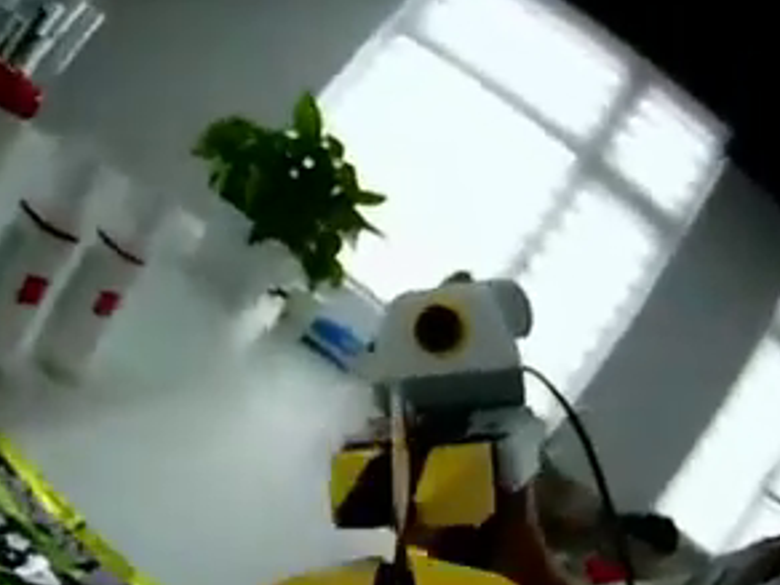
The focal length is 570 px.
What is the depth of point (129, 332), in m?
0.44
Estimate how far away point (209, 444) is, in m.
0.36
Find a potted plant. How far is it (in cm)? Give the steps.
Position in the image: (295, 199)
Edge pixels: (271, 129), (328, 284)
Span in pixels = √((328 - 271)² + (284 - 129)²) = 165 px
Real span ≈ 31.7 cm
Distance = focal length · real span / span in pixels = 570 · 31.7 / 165 = 109.5 cm
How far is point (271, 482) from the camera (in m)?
0.37
